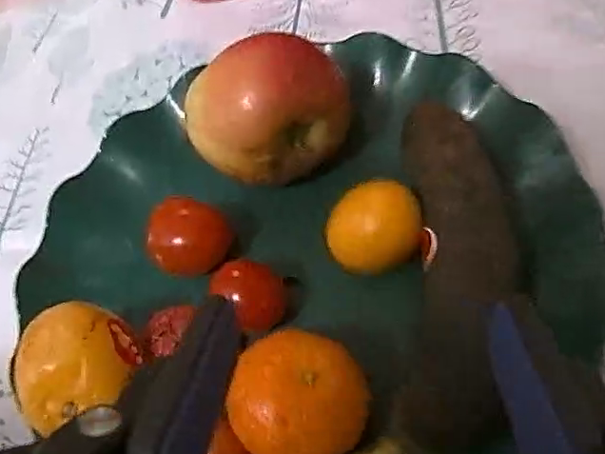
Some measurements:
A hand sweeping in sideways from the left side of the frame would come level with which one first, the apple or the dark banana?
the apple
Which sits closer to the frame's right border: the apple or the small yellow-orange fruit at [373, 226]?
the small yellow-orange fruit
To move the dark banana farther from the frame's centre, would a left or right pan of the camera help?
left
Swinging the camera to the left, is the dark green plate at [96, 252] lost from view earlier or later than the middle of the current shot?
later
